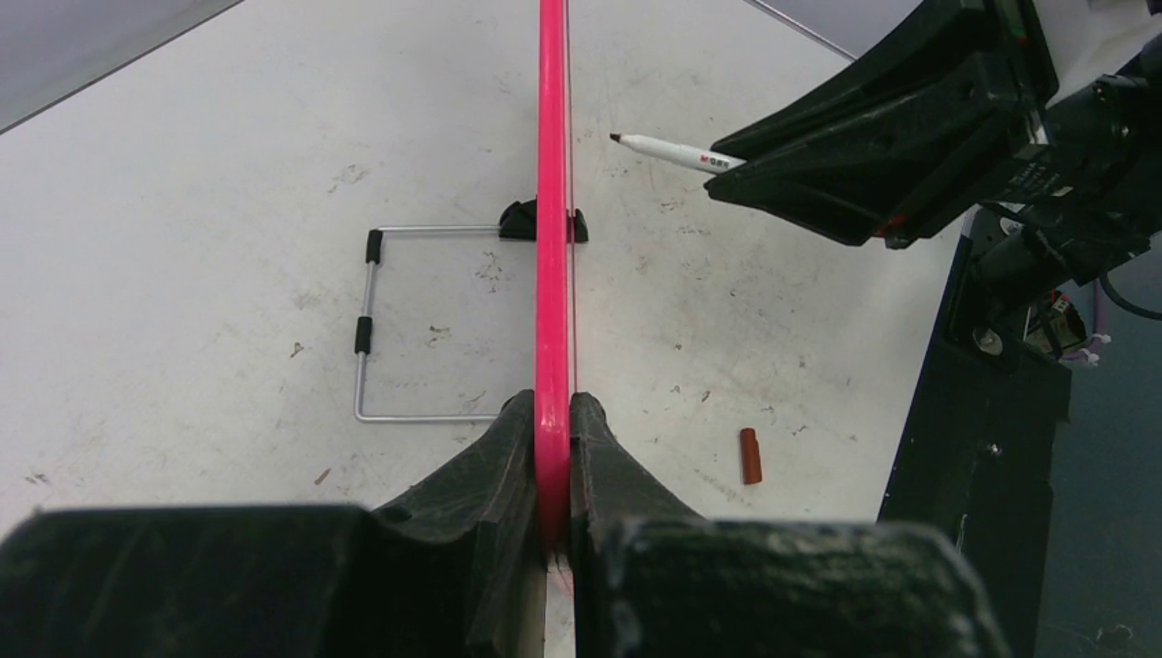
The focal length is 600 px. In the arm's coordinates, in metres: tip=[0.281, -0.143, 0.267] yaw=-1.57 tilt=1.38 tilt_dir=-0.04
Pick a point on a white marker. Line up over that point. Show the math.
White marker: at (688, 156)
Going straight down, the gripper lands at: (483, 550)
Offset right in the image ≈ 0.066 m
Offset up in the image ≈ 0.146 m
Image right, in the arm's axes = (cos(yaw), sin(yaw)) = (cos(-1.57), sin(-1.57)) = (0.001, -1.000)
Image up, in the arm's axes = (-sin(yaw), cos(yaw)) = (1.000, 0.001)
Move = offset right × image right + offset up × image up = 0.066 × (0.001, -1.000) + 0.146 × (1.000, 0.001) = (0.146, -0.066) m
Target = tip + move = (0.281, -0.143) + (0.146, -0.066) = (0.427, -0.209) m
Length of the move = √(0.146² + (-0.066)²) = 0.160 m
Lined up to begin with (within 0.02 m)? 0.160 ≥ 0.02, so no
